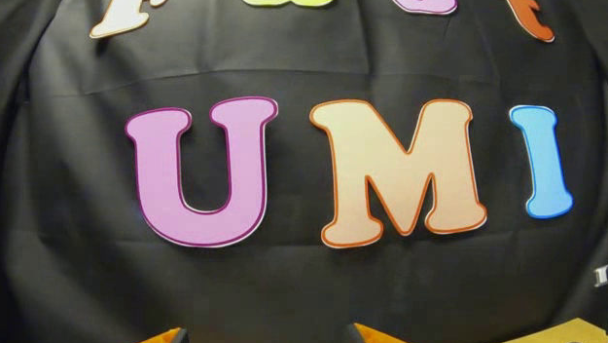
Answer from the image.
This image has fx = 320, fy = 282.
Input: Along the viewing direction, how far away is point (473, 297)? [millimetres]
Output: Roughly 514mm from the viewpoint.
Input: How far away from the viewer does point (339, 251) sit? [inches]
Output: Roughly 20.8in from the viewpoint.
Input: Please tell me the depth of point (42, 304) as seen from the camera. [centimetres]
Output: Roughly 46.6cm from the viewpoint.
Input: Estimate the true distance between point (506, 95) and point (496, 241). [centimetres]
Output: Roughly 36.4cm in a straight line.
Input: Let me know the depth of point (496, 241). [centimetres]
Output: Estimated at 52.3cm.
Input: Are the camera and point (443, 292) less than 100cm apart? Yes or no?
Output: yes
